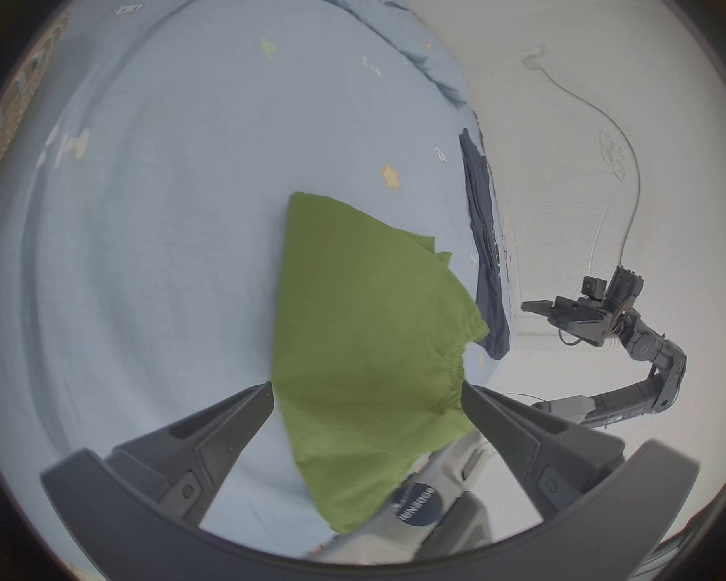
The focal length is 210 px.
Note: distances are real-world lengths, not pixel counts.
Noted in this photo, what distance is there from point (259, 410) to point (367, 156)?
0.27m

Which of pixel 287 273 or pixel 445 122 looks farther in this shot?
pixel 445 122

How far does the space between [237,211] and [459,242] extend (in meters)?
0.40

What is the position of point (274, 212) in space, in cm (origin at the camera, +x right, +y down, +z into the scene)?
(-7.1, -6.2, 15.0)

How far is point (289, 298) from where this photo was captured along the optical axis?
137 millimetres

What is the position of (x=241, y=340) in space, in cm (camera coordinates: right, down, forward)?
(-8.5, 3.5, 12.9)

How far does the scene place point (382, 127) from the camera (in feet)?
0.82

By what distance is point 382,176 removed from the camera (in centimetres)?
24.1

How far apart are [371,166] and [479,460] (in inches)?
23.95

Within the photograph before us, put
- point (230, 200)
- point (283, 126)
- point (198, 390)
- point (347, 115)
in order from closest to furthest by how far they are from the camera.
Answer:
point (198, 390)
point (230, 200)
point (283, 126)
point (347, 115)

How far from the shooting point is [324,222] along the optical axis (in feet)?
0.46

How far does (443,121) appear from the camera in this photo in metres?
0.43

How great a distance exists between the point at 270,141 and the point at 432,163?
0.32 meters

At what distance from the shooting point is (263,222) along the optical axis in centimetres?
14.4

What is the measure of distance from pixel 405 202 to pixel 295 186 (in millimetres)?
164

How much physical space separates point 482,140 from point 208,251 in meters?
1.15

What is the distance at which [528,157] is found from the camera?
61.6 cm

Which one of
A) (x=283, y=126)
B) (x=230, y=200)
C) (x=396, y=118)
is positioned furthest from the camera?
(x=396, y=118)

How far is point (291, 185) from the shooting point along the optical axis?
159 mm

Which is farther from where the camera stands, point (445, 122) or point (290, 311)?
point (445, 122)

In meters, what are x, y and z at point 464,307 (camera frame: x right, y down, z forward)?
(0.122, 0.021, 0.229)

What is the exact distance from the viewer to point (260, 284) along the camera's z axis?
0.14 meters

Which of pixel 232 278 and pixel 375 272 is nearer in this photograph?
pixel 232 278
